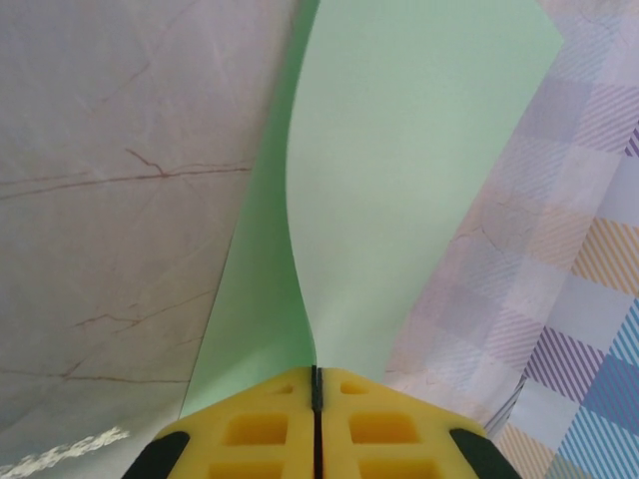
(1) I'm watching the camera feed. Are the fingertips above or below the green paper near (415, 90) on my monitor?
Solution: In the picture, the fingertips are below the green paper near (415, 90).
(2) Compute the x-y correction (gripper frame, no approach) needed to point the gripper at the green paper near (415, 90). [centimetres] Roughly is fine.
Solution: The alignment correction needed for the green paper near (415, 90) in gripper coordinates is 3 centimetres to the right and 6 centimetres up.
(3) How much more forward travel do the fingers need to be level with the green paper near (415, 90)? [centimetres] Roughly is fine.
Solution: Ignoring sideways offset, the green paper near (415, 90) is ahead of the fingertips along the gripper's pointing direction by 5 centimetres.
